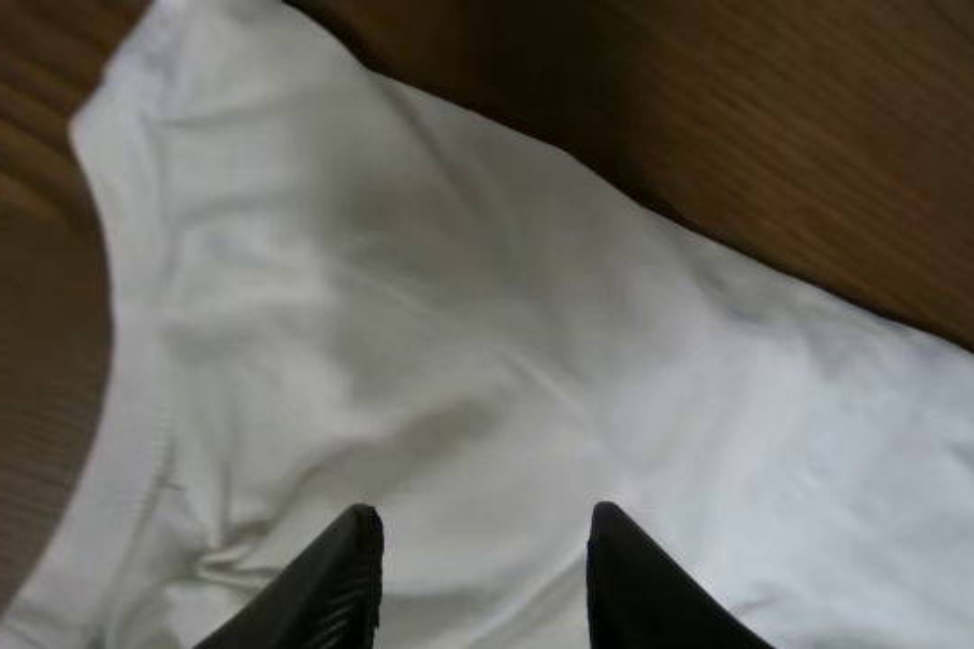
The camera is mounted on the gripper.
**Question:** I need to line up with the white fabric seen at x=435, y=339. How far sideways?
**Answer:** Left: 0.012 m

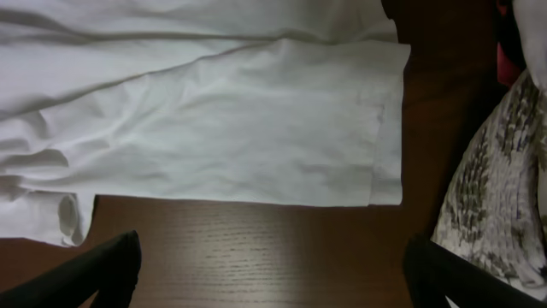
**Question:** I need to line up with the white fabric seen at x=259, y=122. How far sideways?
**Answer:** Left: 0.011 m

